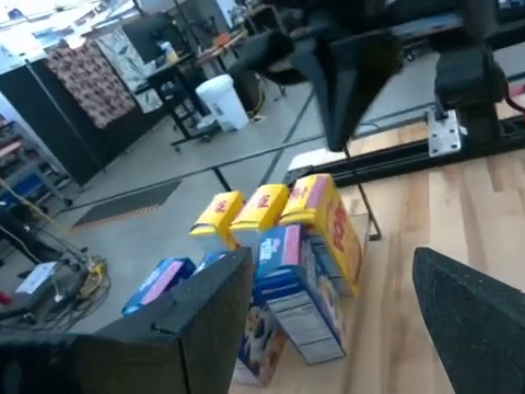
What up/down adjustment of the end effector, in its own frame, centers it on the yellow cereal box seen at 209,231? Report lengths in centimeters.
down by 11.2

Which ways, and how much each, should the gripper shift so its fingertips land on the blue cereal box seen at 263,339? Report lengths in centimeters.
left by 4.9, then down by 19.4, then forward by 18.5

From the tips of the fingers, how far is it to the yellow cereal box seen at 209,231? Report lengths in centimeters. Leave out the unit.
30.8

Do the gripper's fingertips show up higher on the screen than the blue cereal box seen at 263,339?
yes

